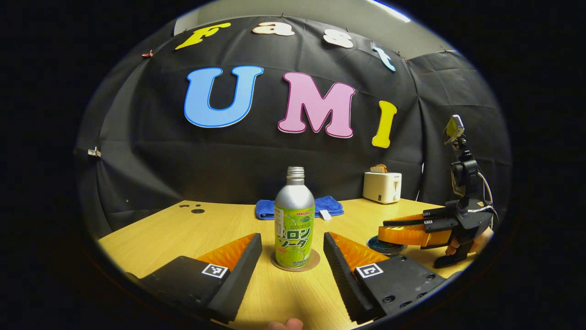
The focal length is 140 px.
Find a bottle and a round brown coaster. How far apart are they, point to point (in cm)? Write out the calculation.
Bottle: at (294, 200), depth ≈ 19.3 cm
Round brown coaster: at (314, 255), depth ≈ 24.0 cm
Difference in the image plane ≈ 15.8 cm
Depth difference = 24.0 - 19.3 = 4.7 cm
Distance = √(difference in the image plane² + depth difference²) = √(15.8² + 4.7²) = 16.5 cm
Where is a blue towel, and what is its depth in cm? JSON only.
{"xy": [326, 203], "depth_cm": 58.1}
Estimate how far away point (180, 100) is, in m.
0.40
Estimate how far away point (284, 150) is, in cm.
56.6
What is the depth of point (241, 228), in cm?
36.8
